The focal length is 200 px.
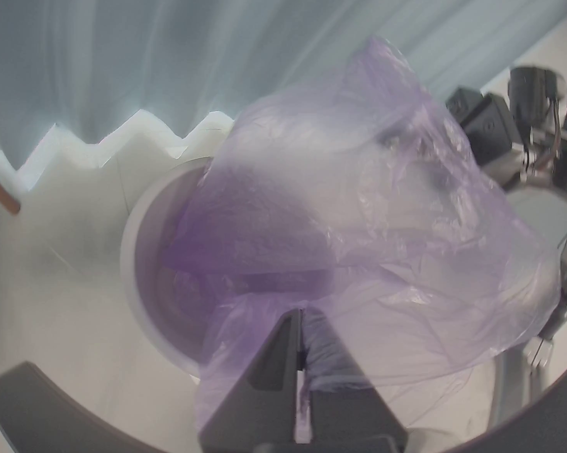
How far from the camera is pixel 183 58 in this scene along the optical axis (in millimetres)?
265

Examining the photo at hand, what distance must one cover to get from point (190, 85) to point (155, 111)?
134 mm

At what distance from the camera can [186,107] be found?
1.163ft

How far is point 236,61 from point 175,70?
147 millimetres

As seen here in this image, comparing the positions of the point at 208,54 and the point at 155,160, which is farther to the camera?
the point at 155,160

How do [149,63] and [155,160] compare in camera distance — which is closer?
[149,63]

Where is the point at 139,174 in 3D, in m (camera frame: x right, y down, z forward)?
(-0.308, -0.102, 0.366)

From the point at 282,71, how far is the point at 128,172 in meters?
0.417

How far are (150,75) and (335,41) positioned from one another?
442 mm

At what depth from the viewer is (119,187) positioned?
33.5cm

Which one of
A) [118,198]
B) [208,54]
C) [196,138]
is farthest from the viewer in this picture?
[196,138]

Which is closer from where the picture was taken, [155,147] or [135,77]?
[135,77]

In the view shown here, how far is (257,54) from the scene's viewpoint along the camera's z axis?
36.4 centimetres

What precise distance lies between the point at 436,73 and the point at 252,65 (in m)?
0.850

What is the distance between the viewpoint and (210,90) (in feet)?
1.230

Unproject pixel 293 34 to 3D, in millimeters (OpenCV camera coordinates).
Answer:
(15, -408, 315)

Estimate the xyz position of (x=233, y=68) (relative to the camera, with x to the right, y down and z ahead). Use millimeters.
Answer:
(-124, -365, 378)

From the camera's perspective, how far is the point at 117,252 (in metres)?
0.300

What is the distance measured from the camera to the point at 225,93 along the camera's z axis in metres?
0.456

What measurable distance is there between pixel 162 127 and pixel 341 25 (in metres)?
0.514

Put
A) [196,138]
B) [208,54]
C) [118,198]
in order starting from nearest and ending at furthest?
1. [208,54]
2. [118,198]
3. [196,138]

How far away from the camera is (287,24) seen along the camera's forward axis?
0.971 ft

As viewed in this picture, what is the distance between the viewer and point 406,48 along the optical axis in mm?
416
